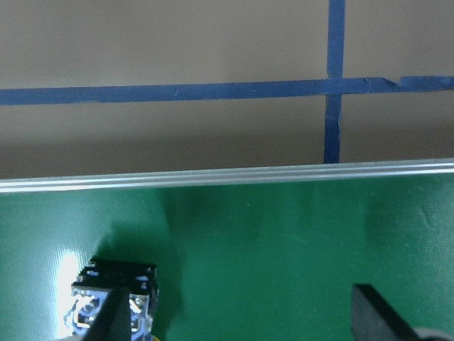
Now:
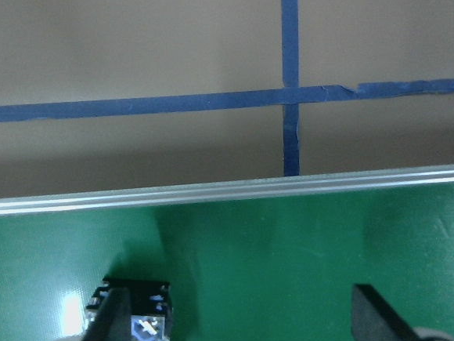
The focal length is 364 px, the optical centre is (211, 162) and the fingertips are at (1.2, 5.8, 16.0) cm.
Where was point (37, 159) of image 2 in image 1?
[80, 142]
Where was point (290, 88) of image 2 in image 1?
[333, 79]
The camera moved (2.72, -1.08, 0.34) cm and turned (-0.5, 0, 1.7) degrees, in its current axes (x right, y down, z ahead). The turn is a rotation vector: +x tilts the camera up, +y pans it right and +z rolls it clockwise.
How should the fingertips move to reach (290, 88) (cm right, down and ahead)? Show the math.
In image 1: (333, 79)
Lens distortion: small
Corrected for the turn = (333, 79) rotated by (0.5, 0, -1.7) degrees = (331, 72)
Shift in x = 331 − 290 = 41 px
Pixels from centre = 331 − 211 = 120 px
Depth = (focal length × move right − pixels from centre × move ahead) ÷ shift = (364 × 2.72 − 120 × 0.34) ÷ 41 = (990.08 − 40.8) ÷ 41 = 949.28 ÷ 41 = 23.2 cm
Right of the camera = (x − centre x) × depth ÷ focal length = (290 − 211) × 23.2 ÷ 364 = 5.0 cm
Down from the camera = (y − centre y) × depth ÷ focal length = (88 − 162) × 23.2 ÷ 364 = -4.7 cm
Offset = (right, down, depth) − fingertips = (5.0, -4.7, 23.2) − (1.2, 5.8, 16.0) = (3.8, -10.5, 7.2) cm
Is that point where the fingertips would close? no
